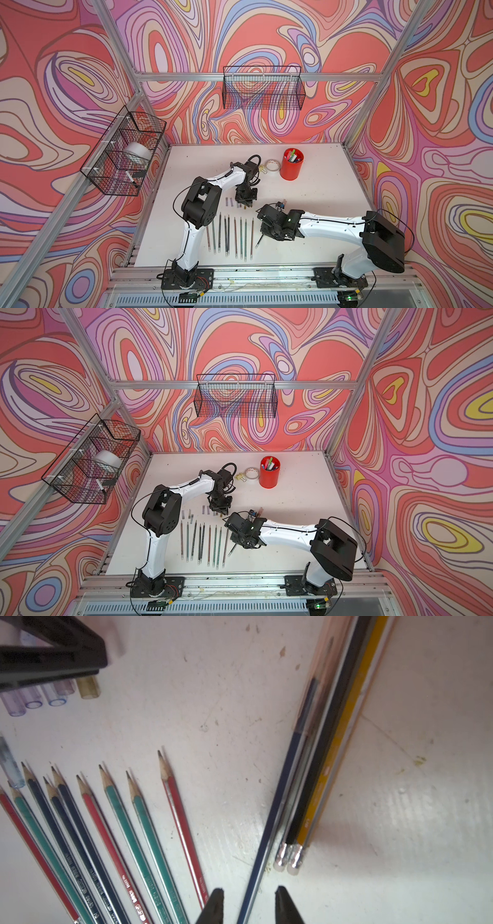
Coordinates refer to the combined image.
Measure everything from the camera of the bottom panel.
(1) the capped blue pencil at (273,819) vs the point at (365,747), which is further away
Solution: Of the capped blue pencil at (273,819) and the point at (365,747), the camera is farther from the capped blue pencil at (273,819).
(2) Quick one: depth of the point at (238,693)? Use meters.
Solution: The estimated depth of the point at (238,693) from the camera is 0.114 meters.
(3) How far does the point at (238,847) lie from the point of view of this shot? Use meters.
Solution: The point at (238,847) lies at roughly 0.136 meters from the camera.
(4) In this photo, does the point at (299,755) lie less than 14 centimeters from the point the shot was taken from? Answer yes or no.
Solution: Yes
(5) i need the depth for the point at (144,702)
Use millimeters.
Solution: The point at (144,702) appears at a camera distance of 138 millimeters.
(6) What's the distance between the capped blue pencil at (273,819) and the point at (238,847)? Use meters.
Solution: Going straight from the capped blue pencil at (273,819) to the point at (238,847) covers 0.034 meters.
